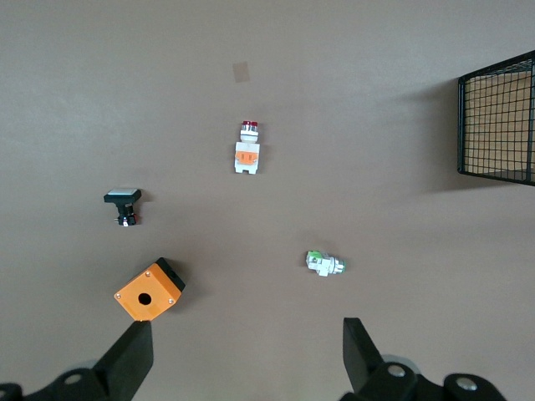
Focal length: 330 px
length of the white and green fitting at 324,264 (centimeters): 6
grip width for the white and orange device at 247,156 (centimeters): 4
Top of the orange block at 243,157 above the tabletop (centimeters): 3
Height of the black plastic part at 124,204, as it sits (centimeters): 3
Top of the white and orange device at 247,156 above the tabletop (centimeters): 3
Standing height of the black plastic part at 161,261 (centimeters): 2
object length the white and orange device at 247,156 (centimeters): 8
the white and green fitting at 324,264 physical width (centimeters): 4
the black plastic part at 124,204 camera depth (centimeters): 53
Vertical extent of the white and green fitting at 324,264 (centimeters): 4
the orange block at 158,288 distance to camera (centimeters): 52
